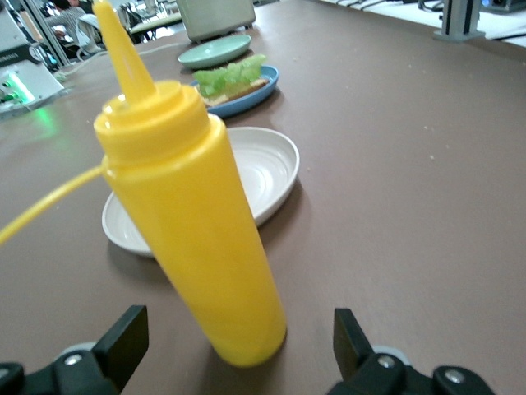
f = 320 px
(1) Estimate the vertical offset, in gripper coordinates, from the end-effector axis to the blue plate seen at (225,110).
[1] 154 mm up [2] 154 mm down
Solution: [1] 154 mm up
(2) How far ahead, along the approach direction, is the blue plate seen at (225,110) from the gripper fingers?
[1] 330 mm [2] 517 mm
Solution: [1] 330 mm
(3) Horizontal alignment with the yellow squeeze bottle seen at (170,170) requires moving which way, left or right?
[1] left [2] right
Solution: [1] left
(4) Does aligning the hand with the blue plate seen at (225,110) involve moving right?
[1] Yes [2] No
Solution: [2] No
